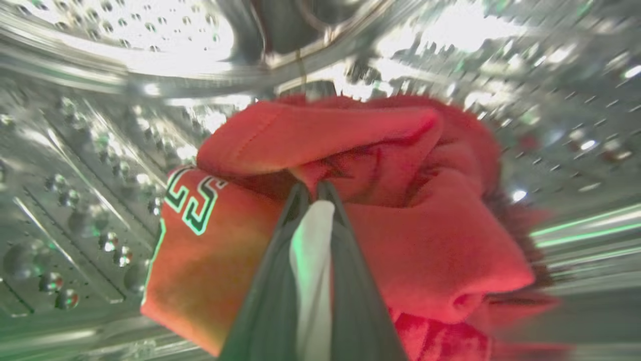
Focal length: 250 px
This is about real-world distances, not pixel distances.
1. How distant is the spot at column 366, row 48 from the spot at column 279, row 86? A rough figure will do.
Roughly 12cm
2. Check whether the distance from the camera to the spot at column 295, row 60 is below 10cm.
Nope
3. Give me the depth of the spot at column 450, row 27. A rough figure will do.
Roughly 25cm
4. What depth does the camera see the spot at column 368, row 76 at? A rough figure will do.
Roughly 30cm
5. Estimate how far from the lens the spot at column 279, row 86 is. A rough figure will do.
Roughly 31cm
6. If you stretched a string from the spot at column 295, row 60 straight to the spot at column 368, row 76, how long would it be? A rough figure will do.
Roughly 9cm
7. Checking: how far is the spot at column 366, row 48 from my camera right now? A rough figure will do.
Roughly 30cm
